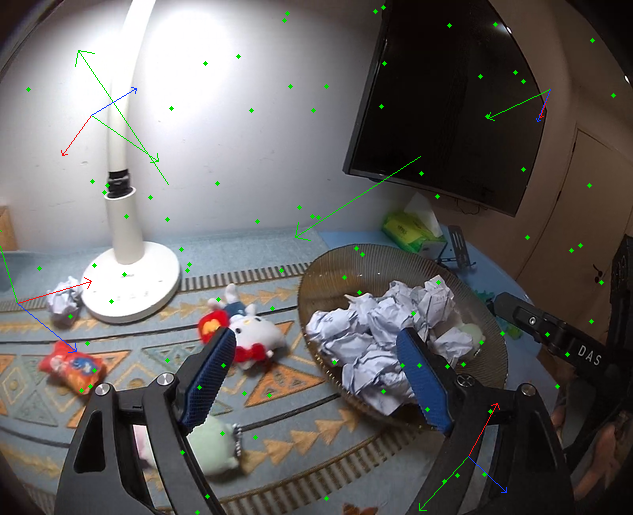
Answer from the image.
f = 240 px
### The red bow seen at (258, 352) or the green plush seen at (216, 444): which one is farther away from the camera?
red bow

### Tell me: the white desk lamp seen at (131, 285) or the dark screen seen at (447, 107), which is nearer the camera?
white desk lamp

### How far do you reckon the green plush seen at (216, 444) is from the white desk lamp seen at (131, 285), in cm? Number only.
21.9

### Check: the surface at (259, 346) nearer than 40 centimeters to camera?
Yes.

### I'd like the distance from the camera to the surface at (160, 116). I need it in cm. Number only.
24.1

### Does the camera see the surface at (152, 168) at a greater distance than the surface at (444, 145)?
No.

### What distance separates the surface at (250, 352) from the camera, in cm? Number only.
20.7

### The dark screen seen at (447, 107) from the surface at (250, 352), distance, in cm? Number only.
46.7

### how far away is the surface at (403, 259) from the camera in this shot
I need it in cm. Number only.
34.9

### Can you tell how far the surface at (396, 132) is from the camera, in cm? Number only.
30.8

